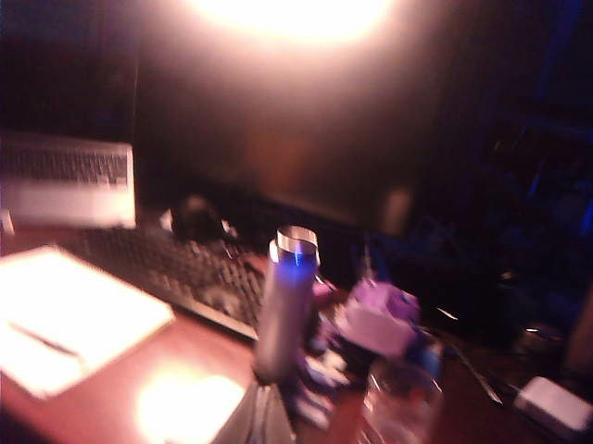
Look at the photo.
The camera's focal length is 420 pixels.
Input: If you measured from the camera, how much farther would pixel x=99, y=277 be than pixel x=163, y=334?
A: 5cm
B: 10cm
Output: B
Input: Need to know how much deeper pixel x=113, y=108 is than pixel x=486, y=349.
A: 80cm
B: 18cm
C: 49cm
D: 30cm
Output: D
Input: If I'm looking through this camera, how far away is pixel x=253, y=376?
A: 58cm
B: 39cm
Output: A
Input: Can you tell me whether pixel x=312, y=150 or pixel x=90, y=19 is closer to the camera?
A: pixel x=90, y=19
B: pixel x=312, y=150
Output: B
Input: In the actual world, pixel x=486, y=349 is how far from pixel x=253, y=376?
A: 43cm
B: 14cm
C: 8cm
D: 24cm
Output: A
